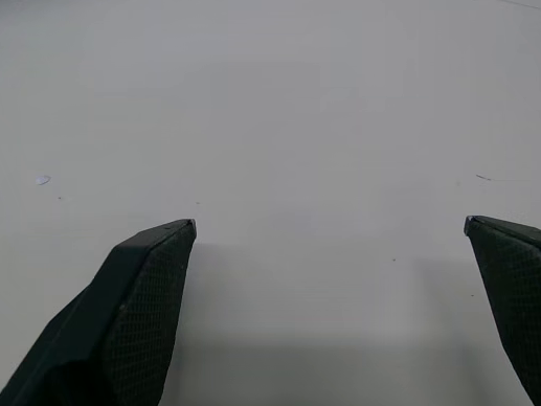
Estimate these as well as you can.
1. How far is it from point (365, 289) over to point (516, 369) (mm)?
about 44 mm
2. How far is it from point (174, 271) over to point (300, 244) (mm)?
about 46 mm
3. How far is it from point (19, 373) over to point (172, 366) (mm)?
about 48 mm
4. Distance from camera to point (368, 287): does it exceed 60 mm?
yep
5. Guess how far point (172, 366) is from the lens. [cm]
about 10.3 cm
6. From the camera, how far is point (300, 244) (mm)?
about 122 mm
